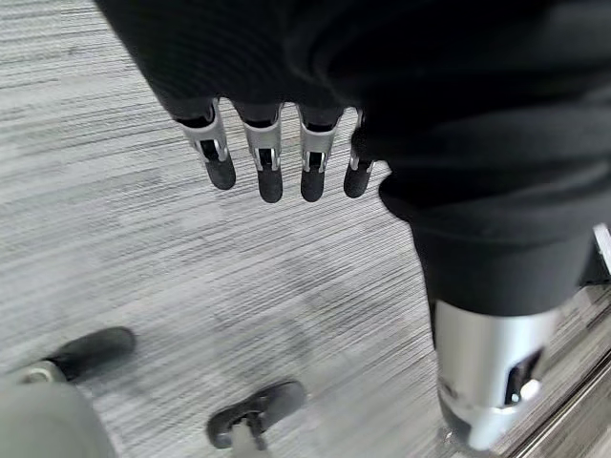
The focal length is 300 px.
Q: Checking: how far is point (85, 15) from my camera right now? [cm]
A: About 53.7 cm
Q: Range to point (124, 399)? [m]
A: About 0.477 m
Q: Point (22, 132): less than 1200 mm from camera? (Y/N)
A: Y
